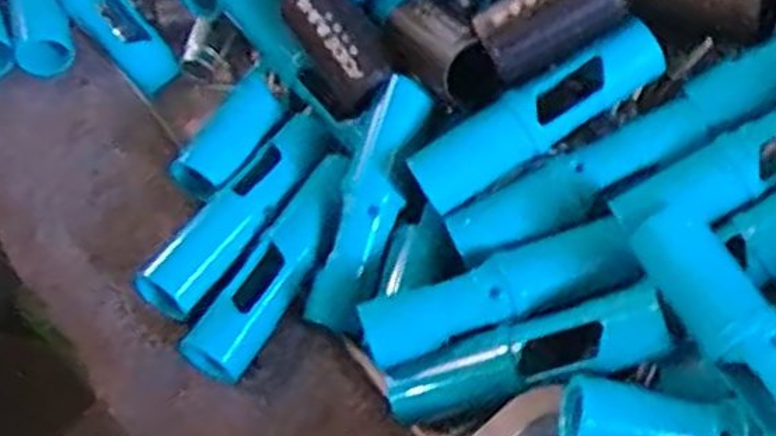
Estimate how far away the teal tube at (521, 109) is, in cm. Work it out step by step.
Endpoints: (419, 188), (655, 37)
Physical size ≈ 12.4 cm
Size in the image = √((655 − 419)² + (188 − 37)²) = 280 px
Focal length ≈ 910 px
Depth = focal length × physical size ÷ size in the image = 910 × 12.4 ÷ 280 = 40.3 cm
